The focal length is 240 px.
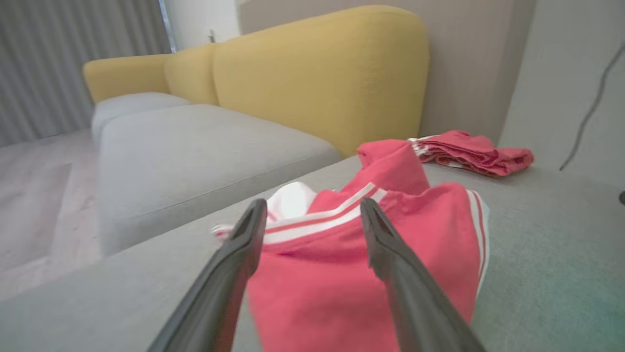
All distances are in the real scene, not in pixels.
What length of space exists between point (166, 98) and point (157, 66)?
73.1cm

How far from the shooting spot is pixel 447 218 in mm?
154

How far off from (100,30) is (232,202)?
3.293 m

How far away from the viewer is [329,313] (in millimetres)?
136

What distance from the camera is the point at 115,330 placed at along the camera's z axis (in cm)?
16.9

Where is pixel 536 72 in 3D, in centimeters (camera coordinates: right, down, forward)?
(67.9, -34.8, 68.9)

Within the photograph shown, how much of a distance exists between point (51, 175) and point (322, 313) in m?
2.112

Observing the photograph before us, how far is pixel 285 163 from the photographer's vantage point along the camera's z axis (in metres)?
0.562

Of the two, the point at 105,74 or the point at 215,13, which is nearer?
the point at 215,13

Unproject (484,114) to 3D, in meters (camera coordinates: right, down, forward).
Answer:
(0.509, -0.213, 0.692)

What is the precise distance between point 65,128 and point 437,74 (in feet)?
11.517

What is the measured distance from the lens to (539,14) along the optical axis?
24.85 inches

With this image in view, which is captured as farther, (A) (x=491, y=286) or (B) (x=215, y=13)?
(B) (x=215, y=13)

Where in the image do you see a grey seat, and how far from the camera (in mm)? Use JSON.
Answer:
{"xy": [195, 151], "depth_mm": 570}

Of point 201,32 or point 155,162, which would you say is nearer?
point 155,162

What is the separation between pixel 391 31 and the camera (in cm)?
58.7

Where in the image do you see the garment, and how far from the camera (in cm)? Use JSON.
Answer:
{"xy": [352, 254], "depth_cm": 15.3}

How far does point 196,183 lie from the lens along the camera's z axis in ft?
1.537

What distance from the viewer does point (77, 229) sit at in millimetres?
933
